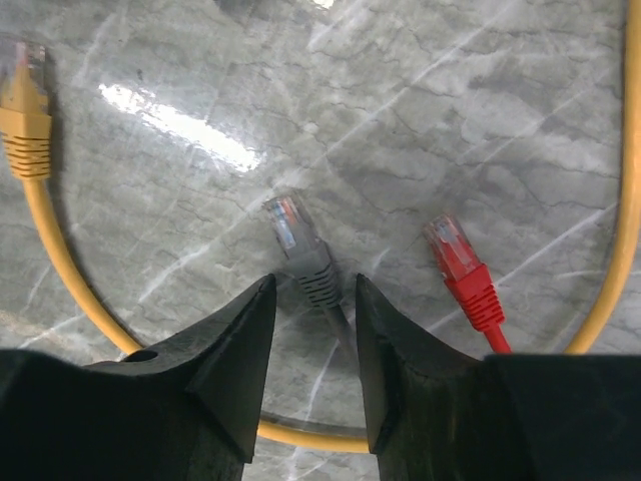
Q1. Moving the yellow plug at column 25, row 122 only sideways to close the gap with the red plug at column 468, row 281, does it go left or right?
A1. Right

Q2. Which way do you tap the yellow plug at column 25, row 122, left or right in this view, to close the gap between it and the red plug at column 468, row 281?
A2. Right

